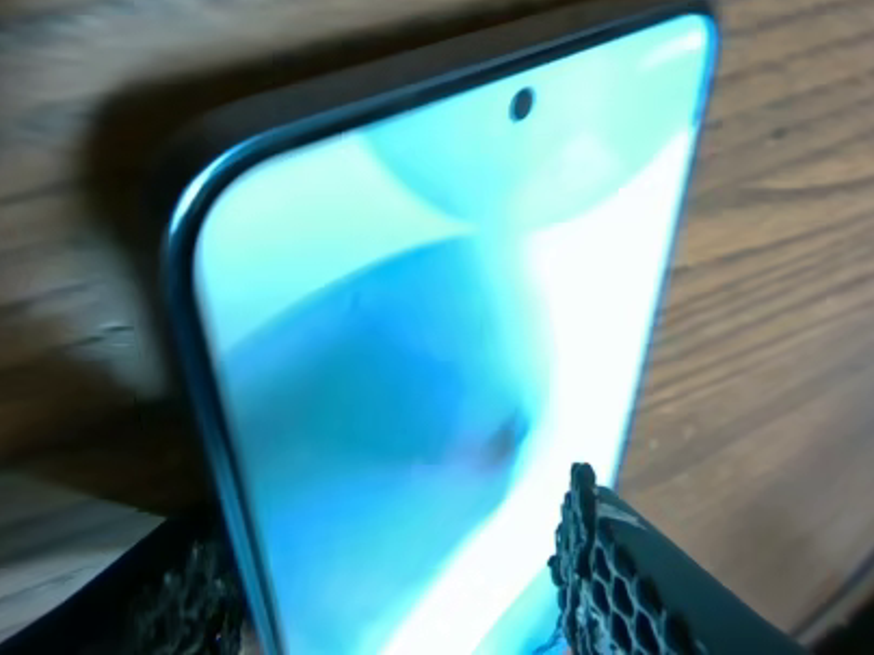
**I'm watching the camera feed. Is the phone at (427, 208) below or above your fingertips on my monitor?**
above

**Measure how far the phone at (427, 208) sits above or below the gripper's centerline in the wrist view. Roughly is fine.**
5 cm up

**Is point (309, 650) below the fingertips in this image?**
yes

